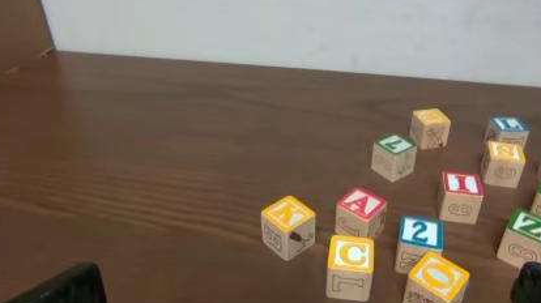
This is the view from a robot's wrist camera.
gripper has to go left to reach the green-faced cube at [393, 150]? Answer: Nope
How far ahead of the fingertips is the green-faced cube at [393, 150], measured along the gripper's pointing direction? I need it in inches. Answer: Something like 10.7 inches.
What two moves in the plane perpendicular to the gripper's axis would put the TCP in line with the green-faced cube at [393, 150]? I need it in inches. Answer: It's 3.2 inches right and 4.3 inches down in the gripper's frame.
